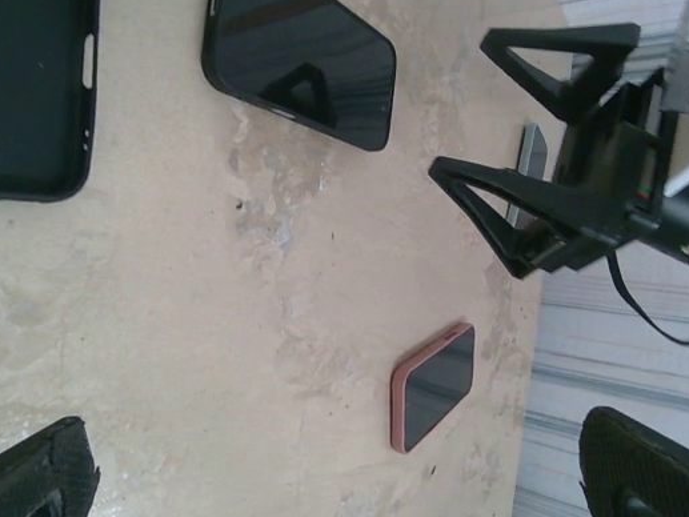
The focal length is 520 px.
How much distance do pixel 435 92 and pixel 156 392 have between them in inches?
12.53

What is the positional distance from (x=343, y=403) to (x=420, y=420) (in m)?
0.108

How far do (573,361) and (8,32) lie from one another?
0.800 m

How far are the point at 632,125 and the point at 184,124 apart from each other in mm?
210

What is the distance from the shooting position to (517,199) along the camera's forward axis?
9.79 inches

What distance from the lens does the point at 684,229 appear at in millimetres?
264

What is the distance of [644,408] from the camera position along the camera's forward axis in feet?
2.386

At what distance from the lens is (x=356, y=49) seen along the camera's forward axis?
317 mm

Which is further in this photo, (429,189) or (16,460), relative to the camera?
(429,189)

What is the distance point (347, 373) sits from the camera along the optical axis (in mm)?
357

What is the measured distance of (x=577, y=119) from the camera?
12.12 inches

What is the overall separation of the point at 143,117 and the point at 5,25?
0.058 meters

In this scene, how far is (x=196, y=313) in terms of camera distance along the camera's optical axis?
245mm

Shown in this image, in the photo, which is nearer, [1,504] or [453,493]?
[1,504]

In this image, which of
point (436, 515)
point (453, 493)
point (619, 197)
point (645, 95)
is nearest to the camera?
point (619, 197)

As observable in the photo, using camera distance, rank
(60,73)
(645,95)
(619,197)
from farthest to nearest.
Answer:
1. (645,95)
2. (619,197)
3. (60,73)

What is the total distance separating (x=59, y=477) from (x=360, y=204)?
285mm

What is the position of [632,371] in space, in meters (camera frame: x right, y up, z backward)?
(0.406, -0.159, -0.741)

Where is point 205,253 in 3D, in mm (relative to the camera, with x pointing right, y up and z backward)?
(-66, 2, -246)

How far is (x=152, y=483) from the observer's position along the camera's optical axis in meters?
0.232

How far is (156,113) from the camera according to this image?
0.217 metres

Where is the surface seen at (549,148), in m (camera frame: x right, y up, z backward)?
(0.277, 0.148, -0.708)

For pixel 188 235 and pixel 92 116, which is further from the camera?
pixel 188 235
